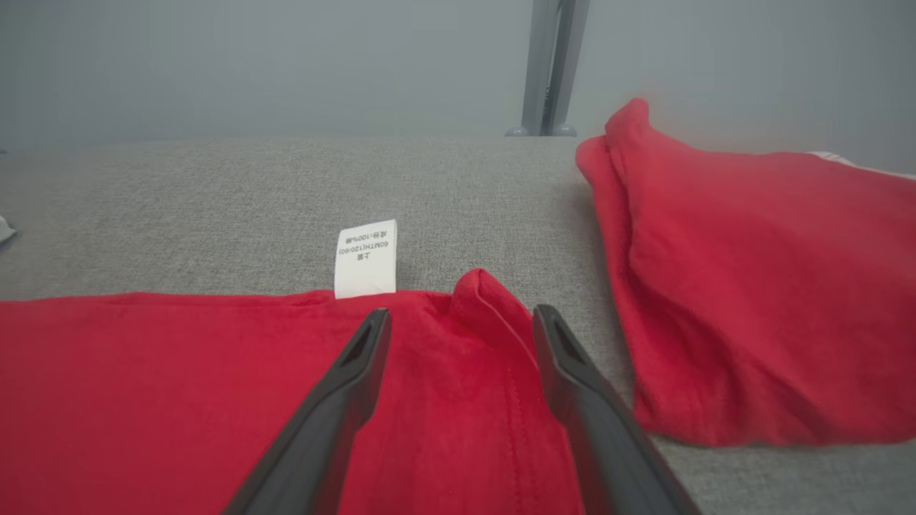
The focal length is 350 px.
Tell me if the white label would slide into a 0.05 meters opening without touching the sides.
A: No B: Yes
B
Identify whichever of the white label and the grey metal post lies farther from the camera.
A: the grey metal post B: the white label
A
